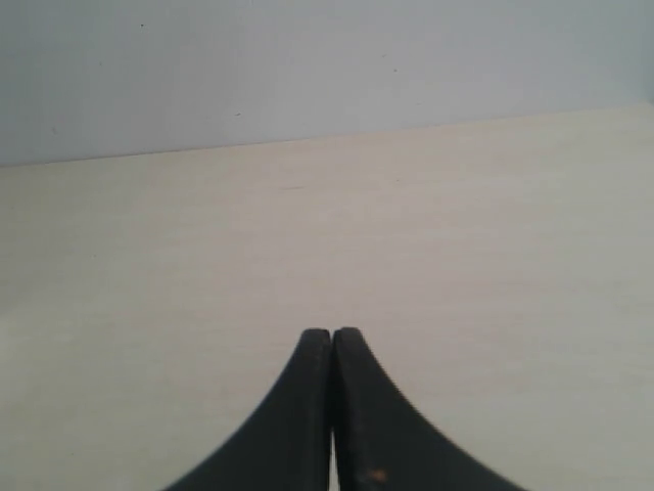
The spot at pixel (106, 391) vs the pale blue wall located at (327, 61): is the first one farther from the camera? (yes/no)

No

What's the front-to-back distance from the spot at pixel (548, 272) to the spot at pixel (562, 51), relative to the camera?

0.217 meters

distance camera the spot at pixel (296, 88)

0.647 meters

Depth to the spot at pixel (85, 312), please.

0.425 meters

